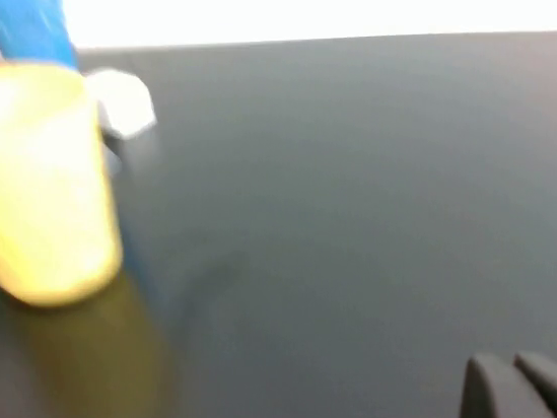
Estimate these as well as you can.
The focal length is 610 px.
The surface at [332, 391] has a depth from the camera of 226 mm.
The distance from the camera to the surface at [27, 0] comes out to 316 mm.
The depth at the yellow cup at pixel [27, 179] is 238 mm.
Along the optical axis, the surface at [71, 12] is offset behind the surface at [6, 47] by 207 mm.
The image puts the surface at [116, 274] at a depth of 290 mm.
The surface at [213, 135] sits 397 mm from the camera.
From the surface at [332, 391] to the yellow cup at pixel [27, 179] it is 142 mm.
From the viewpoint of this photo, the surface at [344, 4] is 530 mm away.
